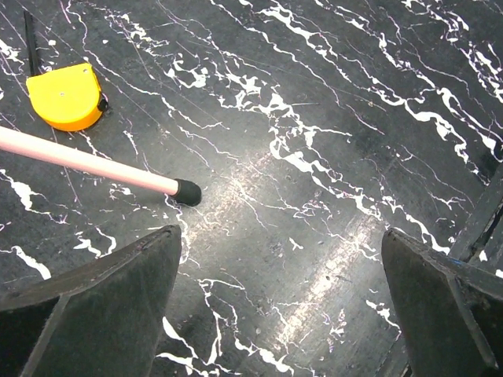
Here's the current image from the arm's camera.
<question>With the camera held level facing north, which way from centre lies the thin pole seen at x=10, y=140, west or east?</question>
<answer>west</answer>
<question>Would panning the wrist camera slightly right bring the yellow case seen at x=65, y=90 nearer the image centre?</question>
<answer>no</answer>
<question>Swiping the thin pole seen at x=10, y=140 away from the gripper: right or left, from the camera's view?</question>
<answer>left</answer>
